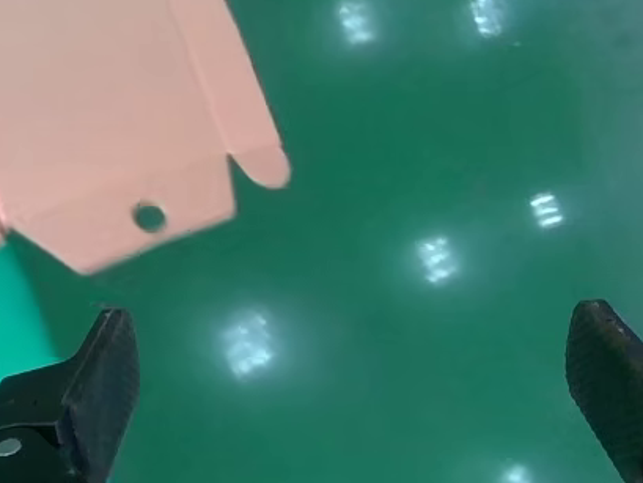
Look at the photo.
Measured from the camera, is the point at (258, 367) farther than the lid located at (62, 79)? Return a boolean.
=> true
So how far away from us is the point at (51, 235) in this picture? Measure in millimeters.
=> 431 mm
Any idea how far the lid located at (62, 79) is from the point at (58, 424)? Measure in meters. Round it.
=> 0.40 m
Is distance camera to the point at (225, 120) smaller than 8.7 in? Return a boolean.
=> false
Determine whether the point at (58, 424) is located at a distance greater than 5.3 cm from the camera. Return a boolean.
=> true
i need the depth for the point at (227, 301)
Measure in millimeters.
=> 586 mm
